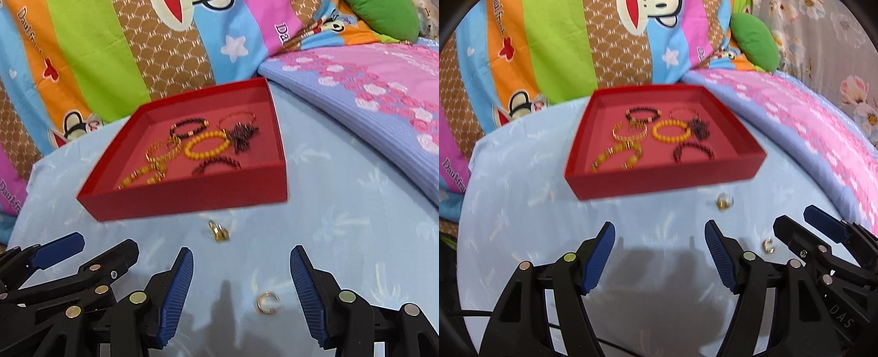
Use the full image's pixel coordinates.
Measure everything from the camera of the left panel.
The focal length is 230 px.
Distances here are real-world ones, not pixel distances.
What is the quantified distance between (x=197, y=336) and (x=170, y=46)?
0.470 m

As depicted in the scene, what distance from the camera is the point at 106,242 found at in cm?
24.3

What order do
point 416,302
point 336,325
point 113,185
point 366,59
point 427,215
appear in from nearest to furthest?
point 336,325 < point 416,302 < point 427,215 < point 113,185 < point 366,59

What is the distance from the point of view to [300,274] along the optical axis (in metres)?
0.096

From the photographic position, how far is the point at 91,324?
6.5cm

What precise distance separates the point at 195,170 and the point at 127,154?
0.480 ft

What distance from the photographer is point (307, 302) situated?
0.268 feet

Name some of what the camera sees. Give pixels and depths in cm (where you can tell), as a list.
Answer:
- small gold ring (219, 233)
- red tray (184, 197): 22.1 cm
- striped monkey-print pillow (110, 21): 35.6 cm
- green cushion (377, 2)
- silver open ring (267, 303)

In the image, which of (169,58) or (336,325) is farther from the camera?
(169,58)

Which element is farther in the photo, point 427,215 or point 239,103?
point 239,103

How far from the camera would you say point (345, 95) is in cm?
27.8

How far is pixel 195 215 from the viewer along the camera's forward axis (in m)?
0.235

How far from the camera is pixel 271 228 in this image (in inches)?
7.92

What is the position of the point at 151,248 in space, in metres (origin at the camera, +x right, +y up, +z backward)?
(-0.070, -0.070, -0.219)

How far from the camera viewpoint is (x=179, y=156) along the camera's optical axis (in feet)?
1.065

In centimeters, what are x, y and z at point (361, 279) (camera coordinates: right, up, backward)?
(10.8, -7.6, -14.0)

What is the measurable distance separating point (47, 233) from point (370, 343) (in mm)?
414

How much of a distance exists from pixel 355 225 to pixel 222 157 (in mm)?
173
